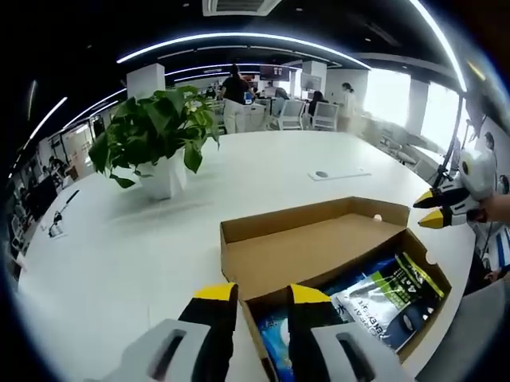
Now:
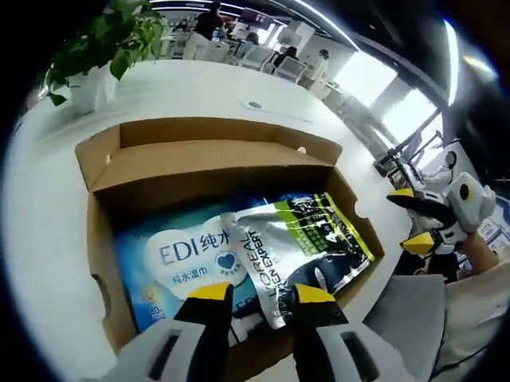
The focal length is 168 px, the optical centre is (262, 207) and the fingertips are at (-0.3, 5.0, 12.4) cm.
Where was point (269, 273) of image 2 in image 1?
[375, 327]
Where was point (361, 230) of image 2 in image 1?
[432, 274]
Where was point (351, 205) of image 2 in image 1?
[422, 256]
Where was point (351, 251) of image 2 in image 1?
[427, 294]
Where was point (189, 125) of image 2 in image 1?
[284, 217]
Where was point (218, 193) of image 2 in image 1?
[333, 279]
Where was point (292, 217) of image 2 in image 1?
[384, 282]
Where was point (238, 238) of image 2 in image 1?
[351, 308]
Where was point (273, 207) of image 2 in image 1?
[371, 279]
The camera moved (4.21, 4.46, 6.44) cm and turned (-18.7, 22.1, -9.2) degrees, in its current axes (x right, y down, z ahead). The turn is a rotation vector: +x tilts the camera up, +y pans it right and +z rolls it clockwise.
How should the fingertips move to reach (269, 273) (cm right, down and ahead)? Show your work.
Match in image 1: (375, 327)
Lens distortion: too large to triangulate
Depth ~ 13.5 cm
Right of the camera ~ 0.6 cm
Down from the camera ~ 5.6 cm
Offset = (right, down, depth) - fingertips = (0.6, 5.6, 13.5) - (-0.3, 5.0, 12.4) = (0.9, 0.6, 1.1) cm
If I closed now, would that point be between the fingertips? maybe
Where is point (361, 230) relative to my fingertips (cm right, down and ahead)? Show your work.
Match in image 1: (432, 274)
Lens distortion: too large to triangulate
Depth ~ 20.8 cm
Right of the camera ~ 14.0 cm
Down from the camera ~ 3.2 cm
Offset = (right, down, depth) - fingertips = (14.0, 3.2, 20.8) - (-0.3, 5.0, 12.4) = (14.3, -1.8, 8.4) cm
If I closed now, would that point be between the fingertips? no
